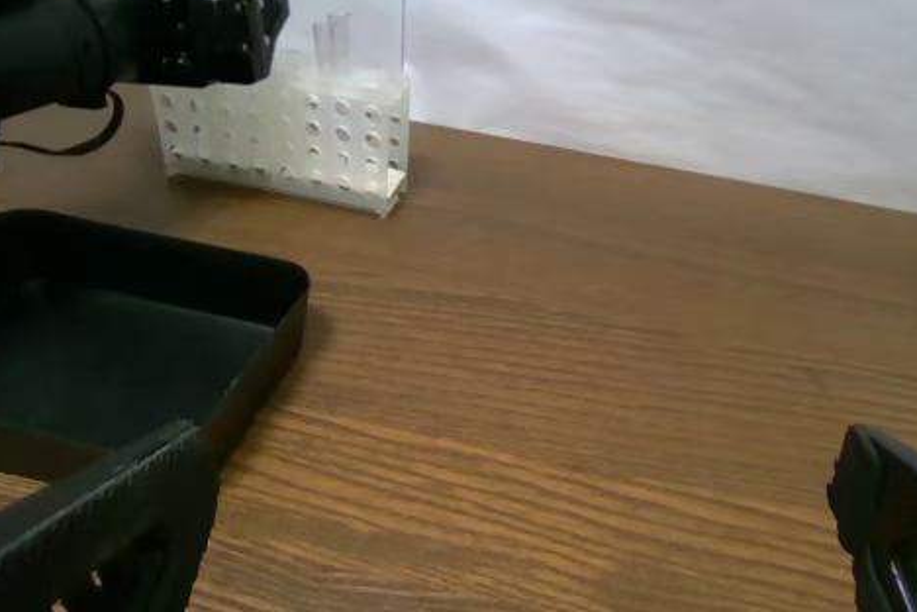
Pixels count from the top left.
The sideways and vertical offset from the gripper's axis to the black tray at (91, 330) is 23.9 cm left and 12.2 cm down.
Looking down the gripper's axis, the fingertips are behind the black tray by 21.1 cm.
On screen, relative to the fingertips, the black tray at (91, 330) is higher.
